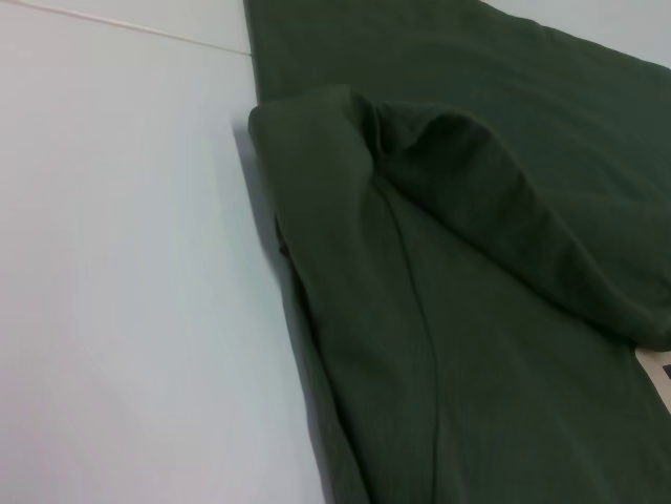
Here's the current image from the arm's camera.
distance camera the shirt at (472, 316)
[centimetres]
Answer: 27.3 cm
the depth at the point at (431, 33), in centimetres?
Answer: 41.6 cm
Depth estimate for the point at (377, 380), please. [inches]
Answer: 8.8 in
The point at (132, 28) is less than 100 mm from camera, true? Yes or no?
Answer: no
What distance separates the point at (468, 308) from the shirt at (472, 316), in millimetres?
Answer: 4 mm
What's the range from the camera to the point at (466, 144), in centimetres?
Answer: 28.5 cm
